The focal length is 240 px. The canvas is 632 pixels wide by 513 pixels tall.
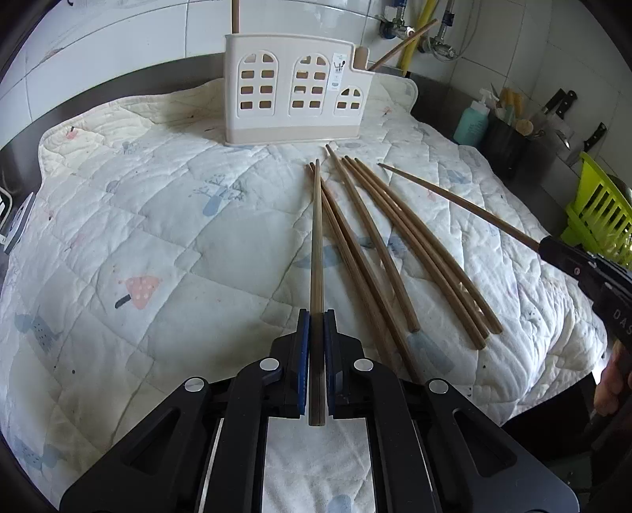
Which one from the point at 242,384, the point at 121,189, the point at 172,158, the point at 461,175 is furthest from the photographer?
the point at 461,175

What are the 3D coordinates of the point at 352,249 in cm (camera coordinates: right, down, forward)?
(2.6, -0.4, 18.1)

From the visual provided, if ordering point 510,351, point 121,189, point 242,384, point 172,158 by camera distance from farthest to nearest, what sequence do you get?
point 172,158 → point 121,189 → point 510,351 → point 242,384

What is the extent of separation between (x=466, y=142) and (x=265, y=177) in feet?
1.624

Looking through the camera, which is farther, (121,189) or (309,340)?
(121,189)

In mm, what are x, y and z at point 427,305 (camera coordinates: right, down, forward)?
(78, 36, 159)

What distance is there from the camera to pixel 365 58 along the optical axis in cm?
25.6

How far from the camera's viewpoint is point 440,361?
0.433ft

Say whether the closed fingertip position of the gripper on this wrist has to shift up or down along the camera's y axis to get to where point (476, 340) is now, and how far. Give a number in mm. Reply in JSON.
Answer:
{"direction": "down", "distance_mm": 27}

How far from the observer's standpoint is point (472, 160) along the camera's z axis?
35.9 cm

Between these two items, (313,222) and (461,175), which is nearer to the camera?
(313,222)

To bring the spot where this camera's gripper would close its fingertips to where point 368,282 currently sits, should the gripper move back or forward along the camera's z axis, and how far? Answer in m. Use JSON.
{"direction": "forward", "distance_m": 0.034}

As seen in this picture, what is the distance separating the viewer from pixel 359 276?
0.539 ft

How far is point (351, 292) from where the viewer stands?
0.159m

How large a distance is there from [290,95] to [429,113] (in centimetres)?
47.9

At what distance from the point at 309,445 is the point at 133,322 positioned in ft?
0.412

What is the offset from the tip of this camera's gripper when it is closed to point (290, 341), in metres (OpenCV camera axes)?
(-0.012, 0.001, -0.033)

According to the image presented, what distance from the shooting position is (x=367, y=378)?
0.239ft

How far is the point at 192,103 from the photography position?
28.8 cm

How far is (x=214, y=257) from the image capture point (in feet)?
0.523

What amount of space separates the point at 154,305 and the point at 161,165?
181mm

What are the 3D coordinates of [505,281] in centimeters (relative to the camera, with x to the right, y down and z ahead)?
(18.4, 2.7, 18.6)

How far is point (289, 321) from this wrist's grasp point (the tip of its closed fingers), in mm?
19

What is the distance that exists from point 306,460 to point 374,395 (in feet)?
0.224

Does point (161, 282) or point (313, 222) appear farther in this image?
point (313, 222)

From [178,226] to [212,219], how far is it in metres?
0.030

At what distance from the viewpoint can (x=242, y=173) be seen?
0.227 metres
